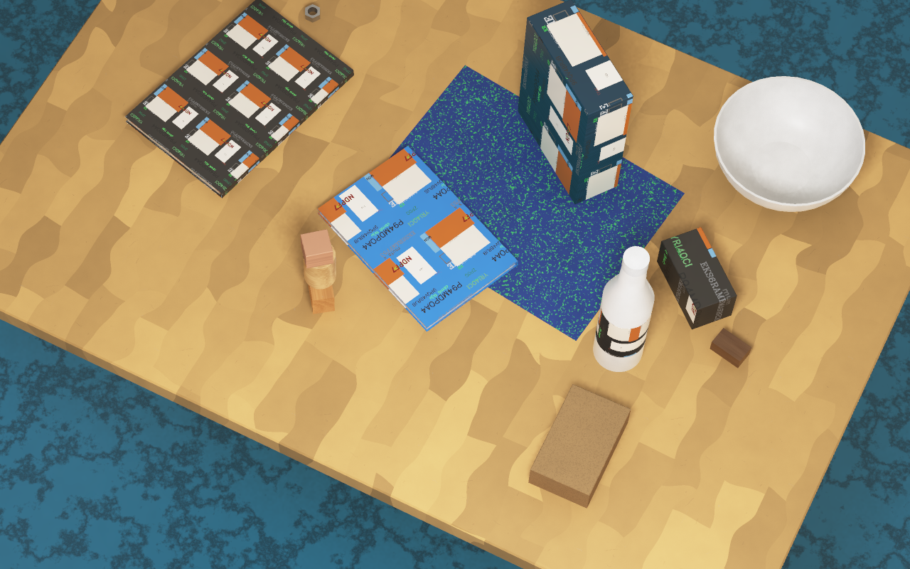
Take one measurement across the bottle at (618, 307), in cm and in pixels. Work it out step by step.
True size ≈ 5.8 cm
Edges: (601, 304), (650, 313)
Size in pixels = sqrt((650 - 601)^2 + (313 - 304)^2) = 50 px
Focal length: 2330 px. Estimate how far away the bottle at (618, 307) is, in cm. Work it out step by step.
Distance from the camera = focal length * true size / size in pixels = 2330 * 5.8 / 50 = 270.3 cm
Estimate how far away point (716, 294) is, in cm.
279.0
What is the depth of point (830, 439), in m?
2.76
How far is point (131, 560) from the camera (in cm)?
353.8
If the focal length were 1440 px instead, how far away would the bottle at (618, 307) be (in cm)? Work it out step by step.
Distance from the camera = focal length * true size / size in pixels = 1440 * 5.8 / 50 = 167.0 cm
